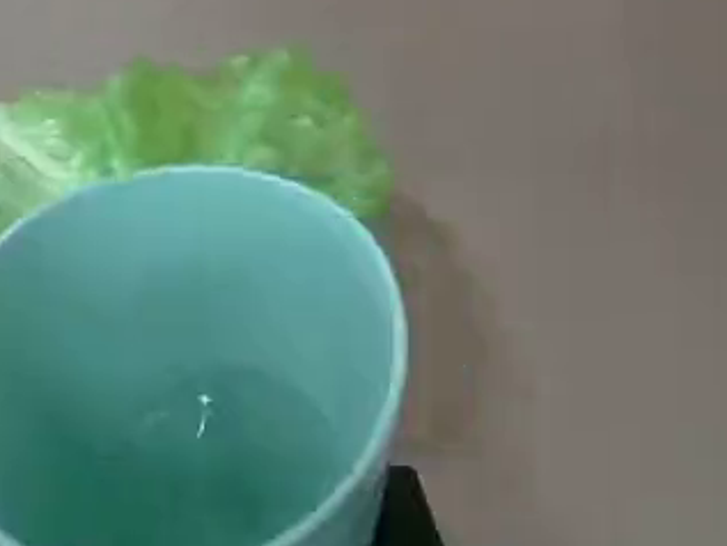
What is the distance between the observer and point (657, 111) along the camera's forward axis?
0.320 metres

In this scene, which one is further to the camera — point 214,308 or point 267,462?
point 267,462

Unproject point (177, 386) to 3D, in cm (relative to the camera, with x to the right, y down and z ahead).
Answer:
(-3.6, 2.2, 17.0)

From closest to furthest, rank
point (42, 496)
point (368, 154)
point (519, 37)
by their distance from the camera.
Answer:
point (42, 496) < point (368, 154) < point (519, 37)

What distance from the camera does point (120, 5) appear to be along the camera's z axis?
1.292ft

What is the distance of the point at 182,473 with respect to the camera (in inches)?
7.12

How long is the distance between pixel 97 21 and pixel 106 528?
11.20 inches

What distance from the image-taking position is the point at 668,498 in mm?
278

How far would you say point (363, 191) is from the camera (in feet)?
0.877

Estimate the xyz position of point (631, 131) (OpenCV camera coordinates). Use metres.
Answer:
(0.092, -0.050, 0.319)

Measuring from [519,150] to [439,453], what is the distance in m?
0.111

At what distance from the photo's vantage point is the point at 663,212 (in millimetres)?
307

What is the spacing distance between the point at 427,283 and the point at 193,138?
95 millimetres

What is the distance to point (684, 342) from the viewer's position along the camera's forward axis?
11.49 inches

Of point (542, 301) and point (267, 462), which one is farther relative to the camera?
point (542, 301)

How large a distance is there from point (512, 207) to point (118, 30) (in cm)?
19.8

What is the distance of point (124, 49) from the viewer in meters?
0.384

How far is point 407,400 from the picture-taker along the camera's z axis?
0.997ft

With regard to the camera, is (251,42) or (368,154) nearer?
(368,154)

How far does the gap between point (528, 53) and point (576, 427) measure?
0.455ft

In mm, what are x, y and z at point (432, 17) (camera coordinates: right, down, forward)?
(27, -102, 354)

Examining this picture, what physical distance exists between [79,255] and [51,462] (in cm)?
4.1

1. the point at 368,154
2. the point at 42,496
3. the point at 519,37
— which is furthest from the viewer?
the point at 519,37
